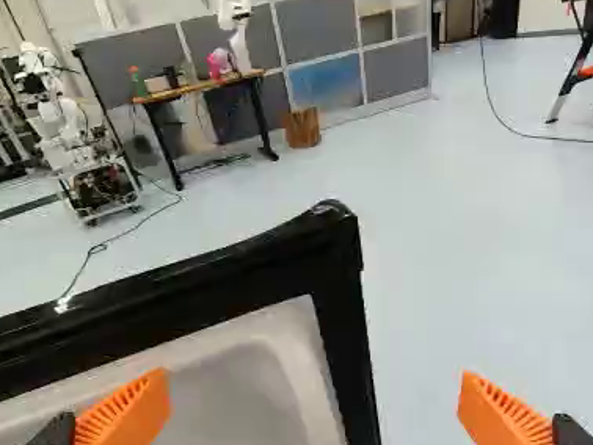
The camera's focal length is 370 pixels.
What's the depth to pixel (493, 170)?
Answer:
Approx. 237 cm
how far is pixel (46, 321) from pixel (563, 182) in real life
Answer:
Approx. 243 cm
Judging from the image, how far is pixel (79, 274) from pixel (427, 77)?
Answer:
Approx. 413 cm
Measure pixel (130, 143) to pixel (316, 118), straight line.
Answer:
Approx. 170 cm
Along the viewing direction, how far away is pixel (46, 321)?
Answer:
Approx. 17 cm
distance camera pixel (427, 77)
Answer:
Approx. 459 cm
